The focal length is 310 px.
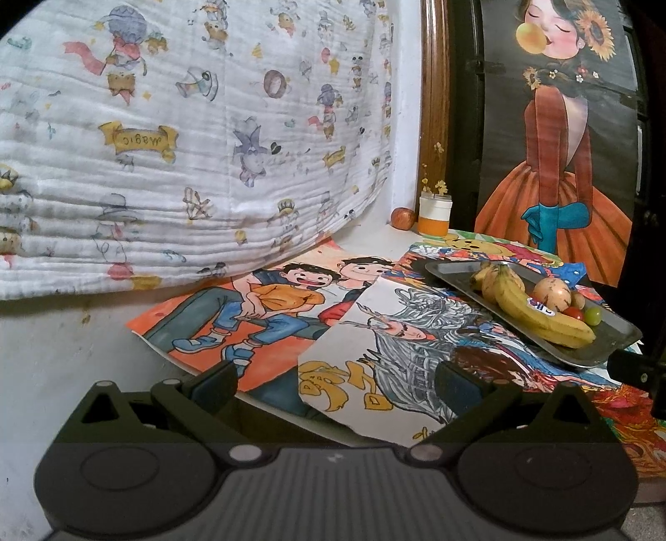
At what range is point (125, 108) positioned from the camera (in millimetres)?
160

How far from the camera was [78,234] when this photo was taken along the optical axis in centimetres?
16.4

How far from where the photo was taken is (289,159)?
0.347 m

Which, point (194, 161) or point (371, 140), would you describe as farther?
point (371, 140)

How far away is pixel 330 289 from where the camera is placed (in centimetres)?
36.6

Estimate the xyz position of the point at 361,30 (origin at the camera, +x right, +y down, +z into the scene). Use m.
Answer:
(0.047, -0.455, 0.401)

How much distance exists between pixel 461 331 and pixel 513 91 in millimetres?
954

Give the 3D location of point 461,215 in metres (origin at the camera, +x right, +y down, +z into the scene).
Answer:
(0.431, -0.248, 0.971)

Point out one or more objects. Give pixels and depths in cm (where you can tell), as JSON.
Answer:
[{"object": "tray", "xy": [600, 354]}, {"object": "patterned cloth", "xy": [187, 137], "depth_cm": 22.1}, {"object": "banana", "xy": [537, 316], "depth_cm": 25.9}]

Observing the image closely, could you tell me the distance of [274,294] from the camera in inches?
12.86

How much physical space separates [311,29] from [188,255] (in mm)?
334

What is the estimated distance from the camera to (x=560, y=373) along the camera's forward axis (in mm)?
209

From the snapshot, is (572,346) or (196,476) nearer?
(196,476)

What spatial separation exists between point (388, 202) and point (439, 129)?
0.832ft

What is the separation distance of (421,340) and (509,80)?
3.304 ft

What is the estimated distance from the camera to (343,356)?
0.221 meters

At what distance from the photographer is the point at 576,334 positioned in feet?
0.756

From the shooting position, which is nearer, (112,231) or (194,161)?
(112,231)
